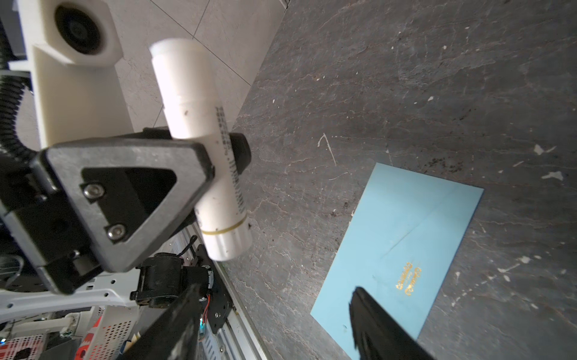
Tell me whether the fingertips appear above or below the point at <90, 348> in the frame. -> above
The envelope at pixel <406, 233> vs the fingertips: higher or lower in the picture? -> higher
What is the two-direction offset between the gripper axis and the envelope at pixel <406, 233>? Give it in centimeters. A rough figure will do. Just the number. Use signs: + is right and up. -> (+15, -7)
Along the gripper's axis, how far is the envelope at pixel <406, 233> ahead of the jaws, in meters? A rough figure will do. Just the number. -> 0.12
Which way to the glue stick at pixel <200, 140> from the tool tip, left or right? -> left
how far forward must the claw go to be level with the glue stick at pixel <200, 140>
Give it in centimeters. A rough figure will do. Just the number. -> 2
